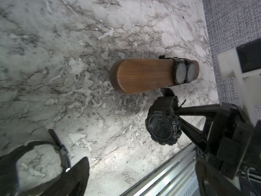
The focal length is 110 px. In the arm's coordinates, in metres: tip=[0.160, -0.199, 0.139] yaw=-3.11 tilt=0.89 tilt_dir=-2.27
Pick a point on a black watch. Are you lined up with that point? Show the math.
Black watch: pixel (162, 123)
Where the gripper would land, going straight down: (94, 139)
Gap right in the image ~ 0.057 m
Gap up in the image ~ 0.027 m
Image right, in the arm's axes = (cos(yaw), sin(yaw)) = (cos(-3.11), sin(-3.11)) = (-1.000, -0.032)
Image up, in the arm's axes = (-sin(yaw), cos(yaw)) = (0.032, -1.000)
Move = gap right * image right + gap up * image up = 0.057 * (-1.000, -0.032) + 0.027 * (0.032, -1.000) = (-0.056, -0.029) m
Goal = tip + move = (0.160, -0.199) + (-0.056, -0.029) = (0.104, -0.228) m
Distance to move = sqrt((-0.056)**2 + (-0.029)**2) = 0.063 m
Lined up (within 0.02 m)? 0.063 >= 0.02, so no
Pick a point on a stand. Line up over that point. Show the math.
Stand: pixel (143, 76)
Where the gripper would land, going straight down: (94, 139)
Gap right in the image ~ 0.041 m
Gap up in the image ~ 0.093 m
Image right, in the arm's axes = (cos(yaw), sin(yaw)) = (cos(-3.11), sin(-3.11)) = (-1.000, -0.032)
Image up, in the arm's axes = (-sin(yaw), cos(yaw)) = (0.032, -1.000)
Move = gap right * image right + gap up * image up = 0.041 * (-1.000, -0.032) + 0.093 * (0.032, -1.000) = (-0.038, -0.094) m
Goal = tip + move = (0.160, -0.199) + (-0.038, -0.094) = (0.122, -0.293) m
Distance to move = sqrt((-0.038)**2 + (-0.094)**2) = 0.101 m
Lined up already (within 0.02 m)? 0.101 >= 0.02, so no
